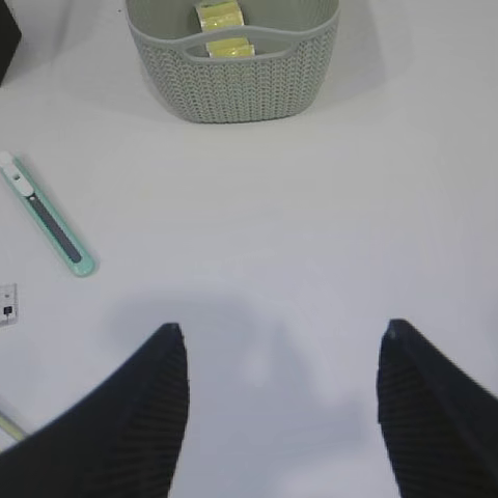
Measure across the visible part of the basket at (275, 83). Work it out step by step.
Real size ~ 13.2 cm
Opposite edges: (143, 61), (328, 61)
Size in pixels = 328 - 143 = 185 px
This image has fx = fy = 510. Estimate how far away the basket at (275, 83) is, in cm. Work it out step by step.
Depth = focal length * real size / size in pixels = 510 * 13.2 / 185 = 36.4 cm
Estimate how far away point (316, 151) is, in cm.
40.2
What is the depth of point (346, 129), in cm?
41.5
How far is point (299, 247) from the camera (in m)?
0.357
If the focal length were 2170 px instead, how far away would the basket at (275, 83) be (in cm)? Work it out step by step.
Depth = focal length * real size / size in pixels = 2170 * 13.2 / 185 = 154.8 cm
